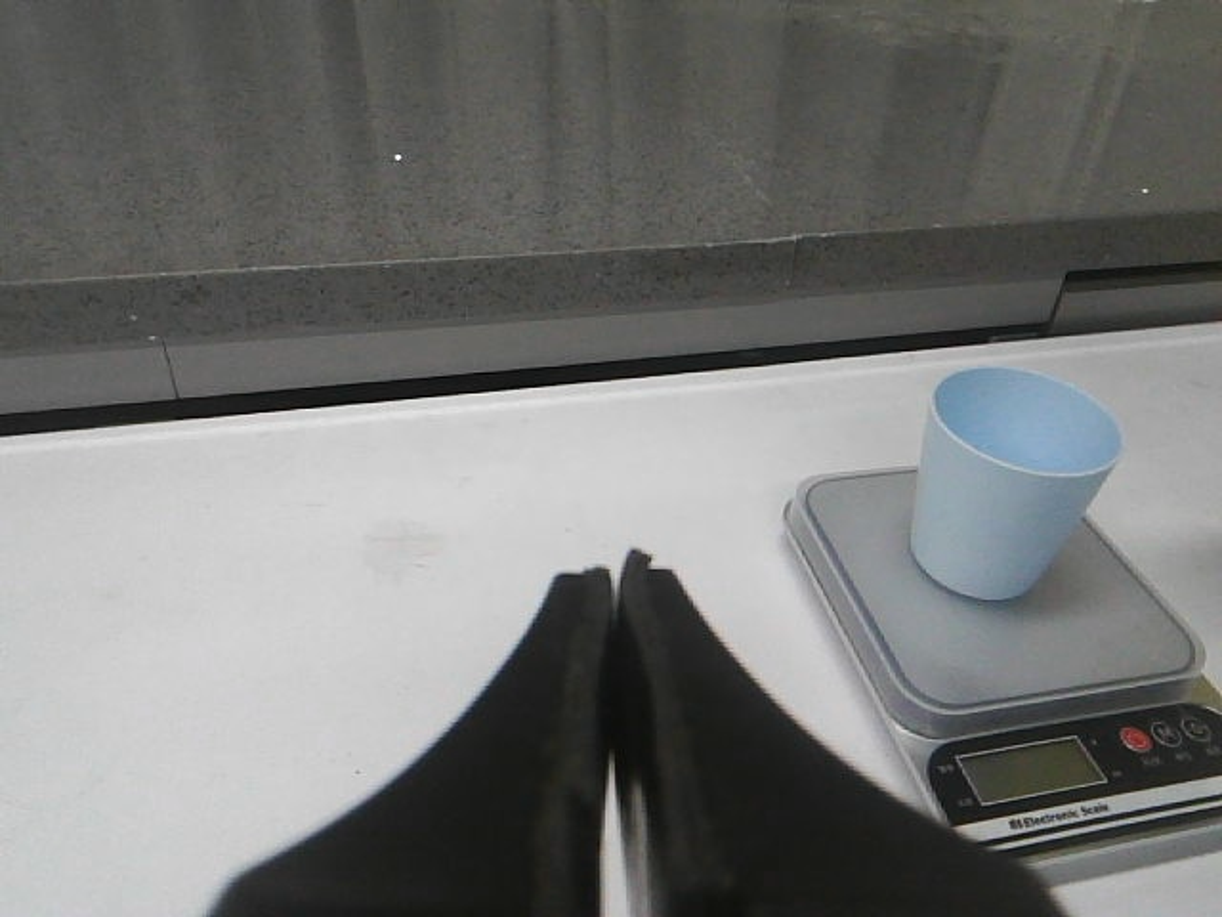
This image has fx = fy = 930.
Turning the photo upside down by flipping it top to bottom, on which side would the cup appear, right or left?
Right.
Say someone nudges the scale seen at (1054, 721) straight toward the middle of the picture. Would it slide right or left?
Left.
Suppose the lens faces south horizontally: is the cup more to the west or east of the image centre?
West.
